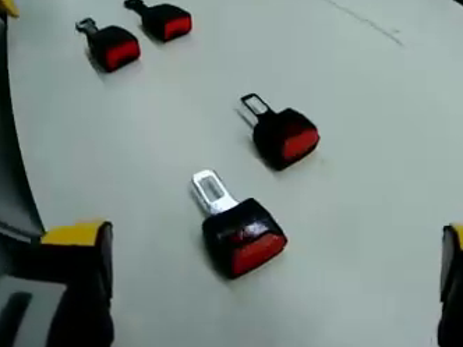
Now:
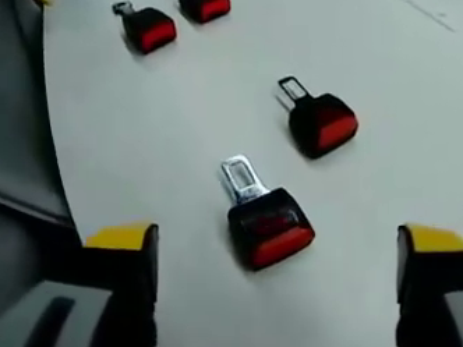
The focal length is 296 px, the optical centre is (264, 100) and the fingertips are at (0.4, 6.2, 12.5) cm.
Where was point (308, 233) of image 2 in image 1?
[281, 240]
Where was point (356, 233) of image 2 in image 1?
[325, 238]
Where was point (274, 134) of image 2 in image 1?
[238, 148]
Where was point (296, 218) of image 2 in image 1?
[268, 226]
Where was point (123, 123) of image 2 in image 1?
[90, 141]
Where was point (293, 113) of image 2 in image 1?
[257, 128]
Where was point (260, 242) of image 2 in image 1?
[235, 251]
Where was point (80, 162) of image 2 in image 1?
[49, 179]
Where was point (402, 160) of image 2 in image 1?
[364, 170]
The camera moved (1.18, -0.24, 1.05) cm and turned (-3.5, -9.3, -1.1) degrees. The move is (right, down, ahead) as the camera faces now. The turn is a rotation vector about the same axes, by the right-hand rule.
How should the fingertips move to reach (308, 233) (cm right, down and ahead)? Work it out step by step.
Same point in image 1: (281, 240)
Lens distortion: too large to triangulate
Estimated depth ≈ 18.9 cm
Right of the camera ≈ 3.1 cm
Down from the camera ≈ 9.2 cm
Offset = (right, down, depth) - fingertips = (3.1, 9.2, 18.9) - (0.4, 6.2, 12.5) = (2.7, 3.0, 6.4) cm
Between the fingers? no
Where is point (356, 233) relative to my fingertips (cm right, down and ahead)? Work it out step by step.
Same point in image 1: (325, 238)
Lens distortion: too large to triangulate
Estimated depth ≈ 20.7 cm
Right of the camera ≈ 7.2 cm
Down from the camera ≈ 10.4 cm
Offset = (right, down, depth) - fingertips = (7.2, 10.4, 20.7) - (0.4, 6.2, 12.5) = (6.8, 4.2, 8.2) cm
Between the fingers? no
